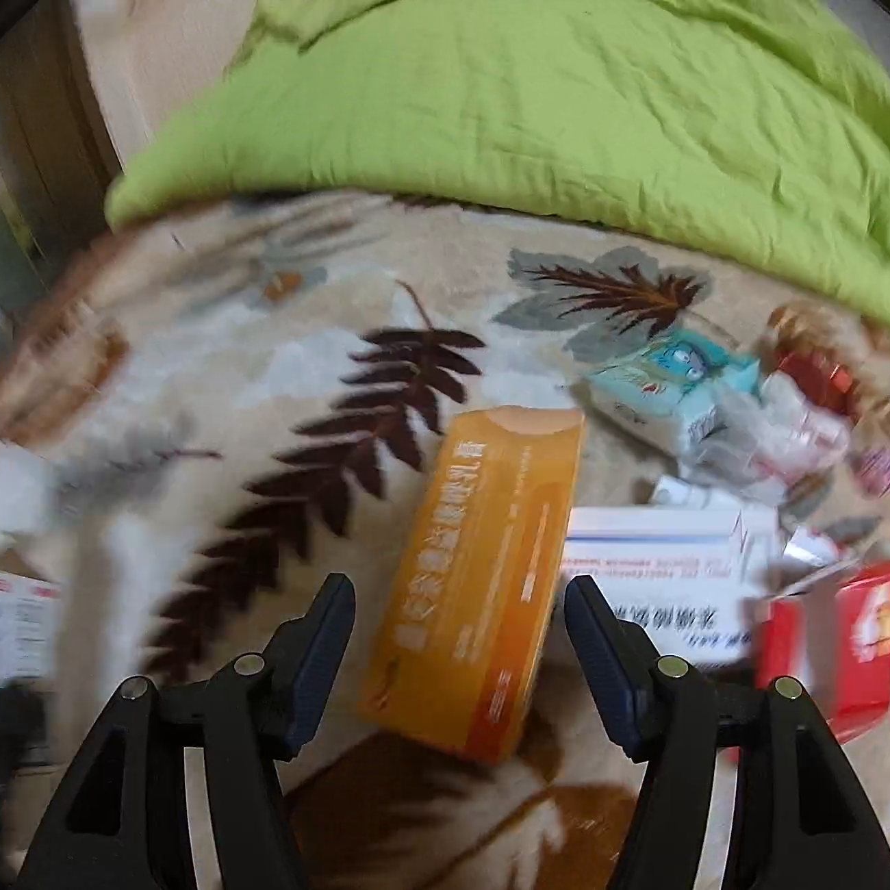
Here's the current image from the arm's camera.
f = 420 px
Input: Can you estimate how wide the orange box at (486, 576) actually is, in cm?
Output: 4.4 centimeters
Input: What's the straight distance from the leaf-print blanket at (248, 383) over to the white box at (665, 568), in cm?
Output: 19.6 centimeters
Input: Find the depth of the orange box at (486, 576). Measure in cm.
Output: 11.0 centimeters
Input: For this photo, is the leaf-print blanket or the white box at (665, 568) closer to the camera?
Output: The white box
